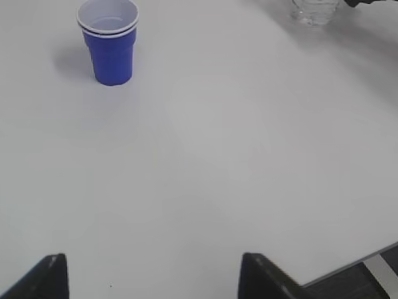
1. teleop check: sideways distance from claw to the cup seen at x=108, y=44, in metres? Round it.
left: 0.05 m
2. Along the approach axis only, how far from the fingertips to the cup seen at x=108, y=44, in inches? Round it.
15 in
